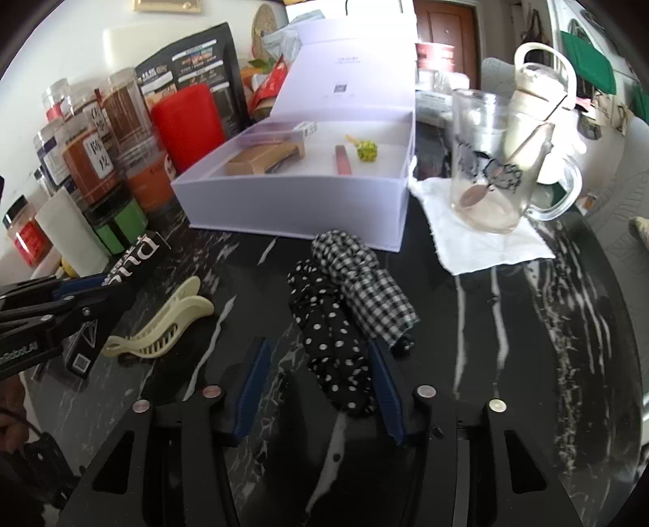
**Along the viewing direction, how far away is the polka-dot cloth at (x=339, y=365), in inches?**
4.3 inches

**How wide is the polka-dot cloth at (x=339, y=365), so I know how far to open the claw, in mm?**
27 millimeters

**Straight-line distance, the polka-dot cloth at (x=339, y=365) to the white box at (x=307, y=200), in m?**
0.116 meters

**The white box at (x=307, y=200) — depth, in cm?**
17.3 centimeters

